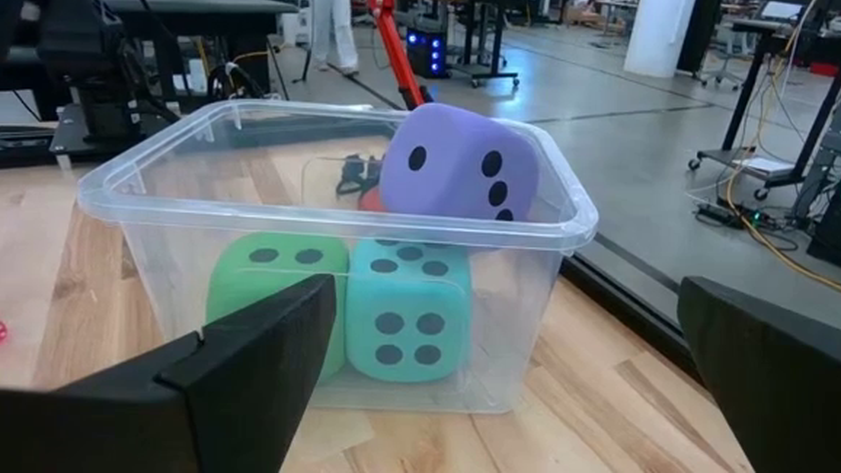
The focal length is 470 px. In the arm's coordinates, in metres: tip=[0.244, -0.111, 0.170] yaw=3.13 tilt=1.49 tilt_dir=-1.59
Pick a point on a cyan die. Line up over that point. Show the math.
Cyan die: at (406, 309)
Going straight down, the gripper lands: below the picture
Offset right in the picture: about -0.033 m
Offset up in the picture: about 0.117 m
Picture right, in the arm's axes = (cos(yaw), sin(yaw)) = (cos(3.13), sin(3.13)) = (-1.000, 0.012)
Picture up, in the arm's axes = (-sin(yaw), cos(yaw)) = (-0.012, -1.000)
Move = offset right * picture right + offset up * picture up = -0.033 * (-1.000, 0.012) + 0.117 * (-0.012, -1.000) = (0.032, -0.117) m
New position = tip + move = (0.244, -0.111) + (0.032, -0.117) = (0.276, -0.228) m
Length of the move = sqrt(0.032^2 + (-0.117)^2) = 0.121 m
Lined up before the move (within 0.02 m)? 0.121 >= 0.02, so no
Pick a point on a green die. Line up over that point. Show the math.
Green die: at (261, 275)
Going straight down, the gripper lands: below the picture
Offset right in the picture: about -0.107 m
Offset up in the picture: about 0.112 m
Picture right, in the arm's axes = (cos(yaw), sin(yaw)) = (cos(3.13), sin(3.13)) = (-1.000, 0.012)
Picture up, in the arm's axes = (-sin(yaw), cos(yaw)) = (-0.012, -1.000)
Move = offset right * picture right + offset up * picture up = -0.107 * (-1.000, 0.012) + 0.112 * (-0.012, -1.000) = (0.106, -0.113) m
New position = tip + move = (0.244, -0.111) + (0.106, -0.113) = (0.350, -0.224) m
Length of the move = sqrt(0.106^2 + (-0.113)^2) = 0.155 m
Lined up before the move (within 0.02 m)? 0.155 >= 0.02, so no
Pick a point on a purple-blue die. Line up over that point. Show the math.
Purple-blue die: at (460, 165)
Going straight down, the gripper lands: below the picture
Offset right in the picture: about -0.010 m
Offset up in the picture: about 0.177 m
Picture right, in the arm's axes = (cos(yaw), sin(yaw)) = (cos(3.13), sin(3.13)) = (-1.000, 0.012)
Picture up, in the arm's axes = (-sin(yaw), cos(yaw)) = (-0.012, -1.000)
Move = offset right * picture right + offset up * picture up = -0.010 * (-1.000, 0.012) + 0.177 * (-0.012, -1.000) = (0.008, -0.177) m
New position = tip + move = (0.244, -0.111) + (0.008, -0.177) = (0.252, -0.288) m
Length of the move = sqrt(0.008^2 + (-0.177)^2) = 0.177 m
Lined up before the move (within 0.02 m)? 0.177 >= 0.02, so no
